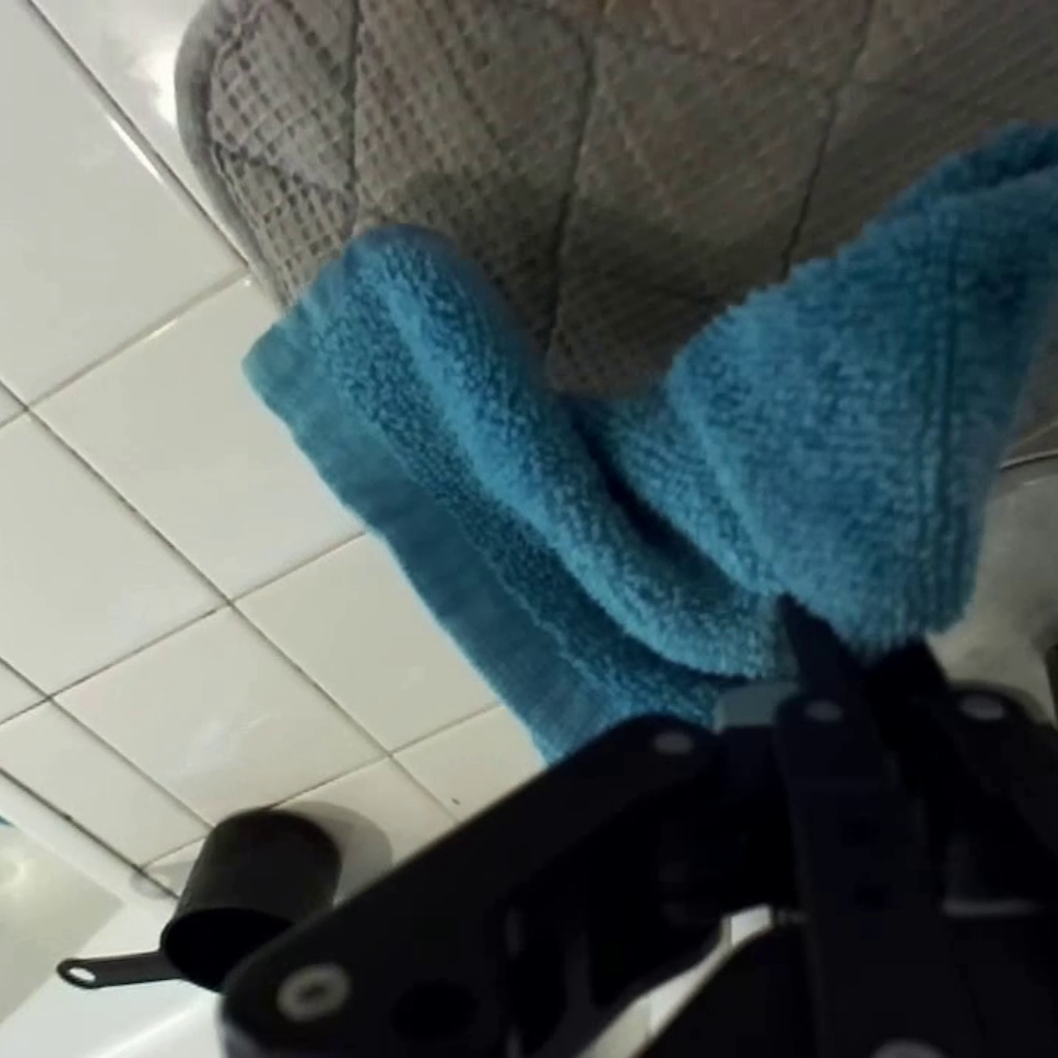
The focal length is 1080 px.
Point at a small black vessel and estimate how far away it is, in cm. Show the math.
Location: (259, 882)
Opposite edges: (115, 985), (325, 827)
Apparent size = √((325 - 115)² + (985 - 827)²) = 263 px
Actual size ≈ 12.7 cm
Depth = focal length × actual size / apparent size = 1080 × 12.7 / 263 = 52.2 cm
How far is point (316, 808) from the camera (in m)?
0.558
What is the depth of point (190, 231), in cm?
37.7
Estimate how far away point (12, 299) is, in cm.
38.9
